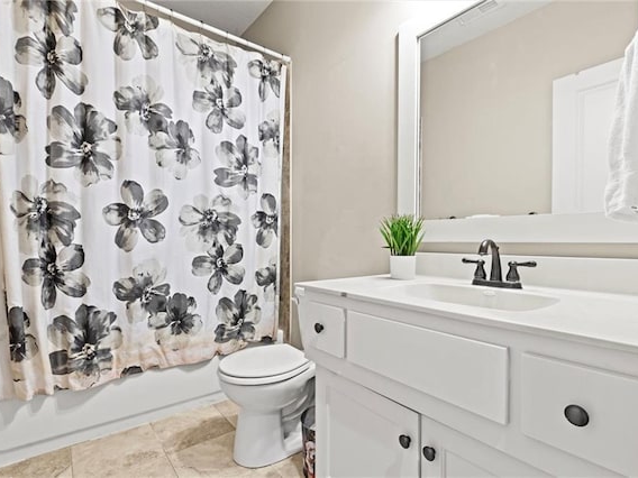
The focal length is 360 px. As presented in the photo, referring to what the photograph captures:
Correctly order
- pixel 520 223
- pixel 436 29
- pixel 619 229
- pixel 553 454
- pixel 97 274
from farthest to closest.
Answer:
pixel 97 274, pixel 436 29, pixel 520 223, pixel 619 229, pixel 553 454

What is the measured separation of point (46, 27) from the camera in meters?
1.56

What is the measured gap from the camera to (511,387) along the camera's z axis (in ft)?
2.19

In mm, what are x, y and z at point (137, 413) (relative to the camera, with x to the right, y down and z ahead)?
(-926, 891, 1820)

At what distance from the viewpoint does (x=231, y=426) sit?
1826mm

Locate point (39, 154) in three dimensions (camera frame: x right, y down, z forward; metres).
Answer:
(-1.21, -0.37, 1.54)

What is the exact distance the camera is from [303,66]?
84.6 inches

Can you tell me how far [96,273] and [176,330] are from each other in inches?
19.6

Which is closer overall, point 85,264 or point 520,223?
point 520,223

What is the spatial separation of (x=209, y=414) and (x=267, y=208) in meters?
1.21

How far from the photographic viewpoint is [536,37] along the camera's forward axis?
1167 mm

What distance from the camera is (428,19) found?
1437 millimetres

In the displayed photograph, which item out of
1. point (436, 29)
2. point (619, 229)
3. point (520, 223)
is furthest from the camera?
point (436, 29)

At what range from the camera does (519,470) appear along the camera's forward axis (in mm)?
686

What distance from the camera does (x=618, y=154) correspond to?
27.1 inches

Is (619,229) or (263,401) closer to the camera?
(619,229)

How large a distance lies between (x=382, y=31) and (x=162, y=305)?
5.67 feet

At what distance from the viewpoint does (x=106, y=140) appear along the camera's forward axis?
1.70 m

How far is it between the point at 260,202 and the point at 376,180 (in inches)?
31.7

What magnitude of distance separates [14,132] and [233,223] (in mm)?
1036

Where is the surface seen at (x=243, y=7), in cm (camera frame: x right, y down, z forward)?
(-52, -160, 246)

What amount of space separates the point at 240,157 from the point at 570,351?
1863 mm
